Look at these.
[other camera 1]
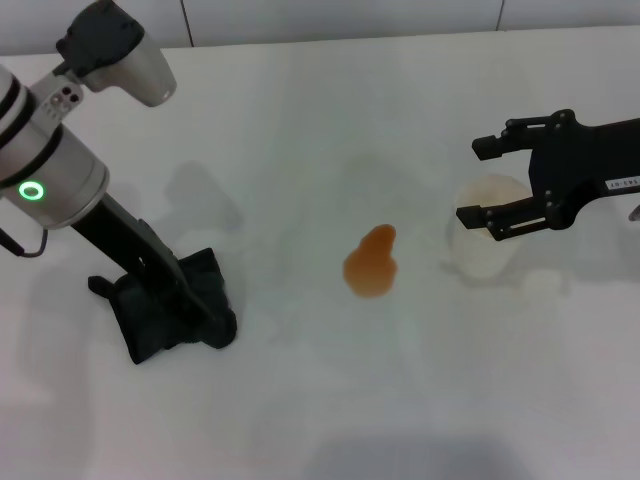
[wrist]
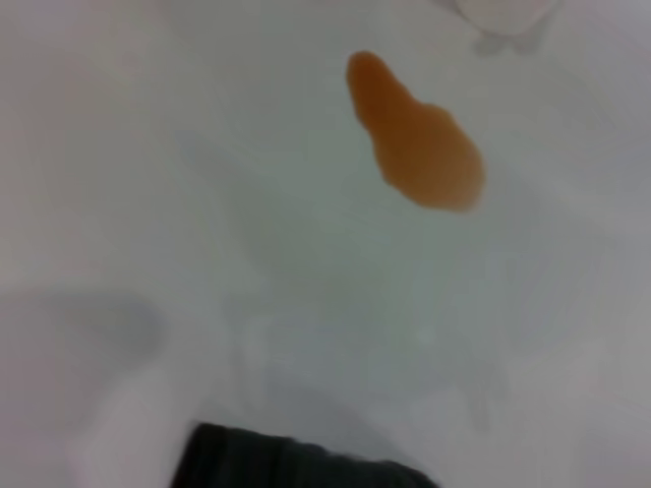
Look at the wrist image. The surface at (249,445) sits 22 centimetres from the camera.
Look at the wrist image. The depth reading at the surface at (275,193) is 26 centimetres.
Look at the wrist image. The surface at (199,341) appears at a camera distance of 23 centimetres.
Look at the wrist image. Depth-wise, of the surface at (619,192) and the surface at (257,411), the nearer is the surface at (257,411).
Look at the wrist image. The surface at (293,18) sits 29 centimetres from the camera.
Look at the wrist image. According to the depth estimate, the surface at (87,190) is 24 centimetres from the camera.
